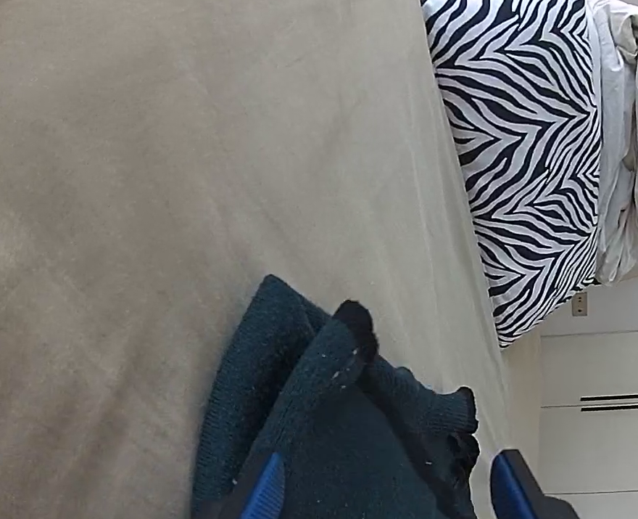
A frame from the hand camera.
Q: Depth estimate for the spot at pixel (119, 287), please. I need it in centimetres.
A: about 10.8cm
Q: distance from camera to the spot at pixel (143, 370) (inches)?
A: about 4.4in
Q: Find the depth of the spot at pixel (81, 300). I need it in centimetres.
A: about 9.7cm
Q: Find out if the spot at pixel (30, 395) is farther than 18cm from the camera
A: no
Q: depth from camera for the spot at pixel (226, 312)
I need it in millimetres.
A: about 149mm
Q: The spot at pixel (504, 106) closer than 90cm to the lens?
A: yes
